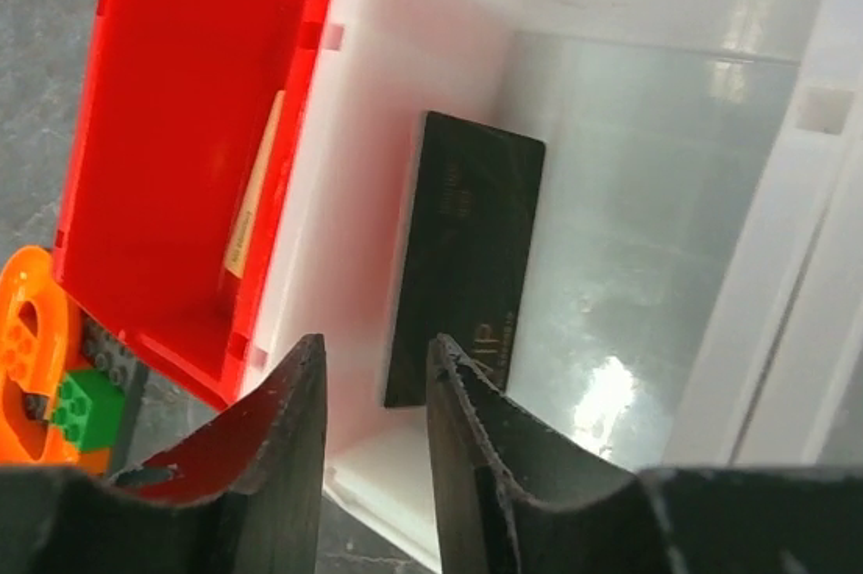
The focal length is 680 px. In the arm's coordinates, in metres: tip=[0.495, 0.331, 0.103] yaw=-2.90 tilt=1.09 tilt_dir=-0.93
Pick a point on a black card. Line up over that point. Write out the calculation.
Black card: at (481, 164)
Going straight down, the gripper lands at: (542, 337)
Error right in the picture: about -0.006 m
Error up in the picture: about 0.053 m
Picture right, in the arm's axes = (cos(yaw), sin(yaw)) = (cos(-2.90), sin(-2.90)) = (-0.971, -0.239)
Picture up, in the arm's axes = (-sin(yaw), cos(yaw)) = (0.239, -0.971)
Move = error right * picture right + error up * picture up = -0.006 * (-0.971, -0.239) + 0.053 * (0.239, -0.971) = (0.018, -0.050) m
New position = tip + move = (0.495, 0.331) + (0.018, -0.050) = (0.513, 0.281) m
Distance to move = sqrt(0.018^2 + (-0.050)^2) = 0.053 m
Lined up to begin with (within 0.02 m)? 0.053 >= 0.02, so no
